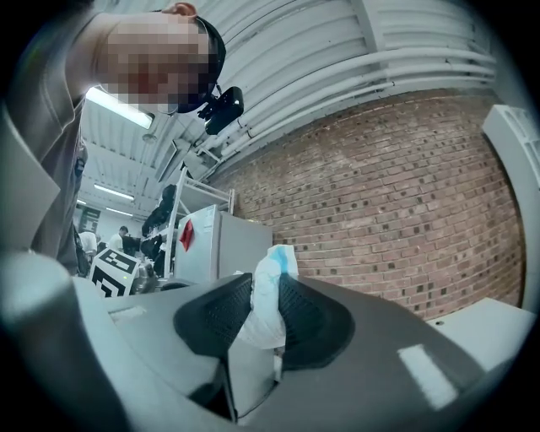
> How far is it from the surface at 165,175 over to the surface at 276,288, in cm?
approx. 281.6 centimeters
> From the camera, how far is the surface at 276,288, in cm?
approx. 9.9 centimeters
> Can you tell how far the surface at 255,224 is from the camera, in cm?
approx. 85.5 centimeters
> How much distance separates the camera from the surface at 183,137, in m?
approx. 1.581 meters
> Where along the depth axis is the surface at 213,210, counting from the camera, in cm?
approx. 59.2 centimeters
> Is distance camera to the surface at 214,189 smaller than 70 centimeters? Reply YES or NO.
NO
